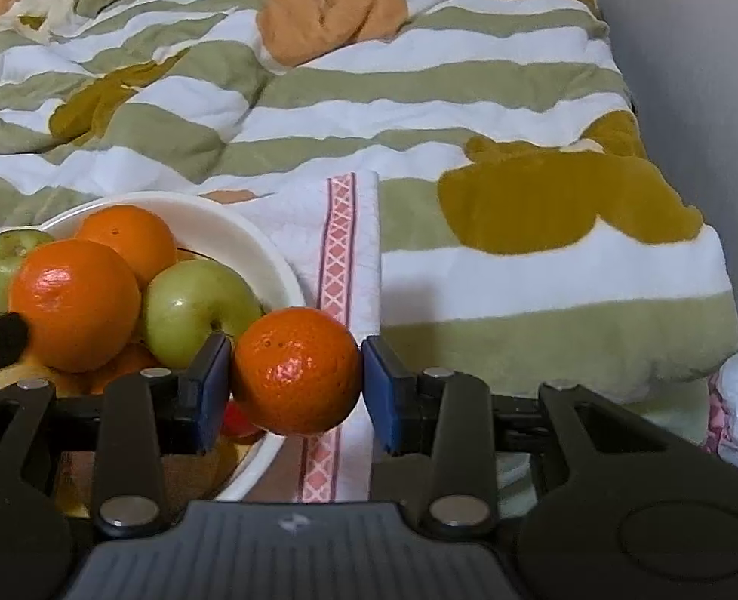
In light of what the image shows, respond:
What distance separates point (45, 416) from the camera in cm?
8.0

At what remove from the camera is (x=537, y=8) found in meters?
0.71

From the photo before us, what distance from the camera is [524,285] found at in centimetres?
40.9

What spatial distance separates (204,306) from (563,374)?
0.900 ft

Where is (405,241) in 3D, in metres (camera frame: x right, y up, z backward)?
(0.030, 0.047, -0.457)

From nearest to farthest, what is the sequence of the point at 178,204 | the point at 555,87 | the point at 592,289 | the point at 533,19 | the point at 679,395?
1. the point at 178,204
2. the point at 592,289
3. the point at 679,395
4. the point at 555,87
5. the point at 533,19

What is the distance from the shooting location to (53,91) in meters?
0.69

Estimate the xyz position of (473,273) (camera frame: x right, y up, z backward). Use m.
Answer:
(0.080, 0.019, -0.428)

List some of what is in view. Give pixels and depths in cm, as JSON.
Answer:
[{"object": "white cloth", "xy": [345, 233], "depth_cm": 30.9}, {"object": "striped quilt", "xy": [360, 104], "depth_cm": 65.2}]

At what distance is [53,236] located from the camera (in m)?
0.28

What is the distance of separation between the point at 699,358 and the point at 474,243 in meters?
0.20

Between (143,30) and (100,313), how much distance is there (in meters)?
0.73

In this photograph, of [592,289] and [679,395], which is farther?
[679,395]

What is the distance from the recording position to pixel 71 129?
0.65 meters

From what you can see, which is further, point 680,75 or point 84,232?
point 680,75

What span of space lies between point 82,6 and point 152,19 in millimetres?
210

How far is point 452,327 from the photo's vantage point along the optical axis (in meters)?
0.42

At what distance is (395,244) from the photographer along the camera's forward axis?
45.7 centimetres
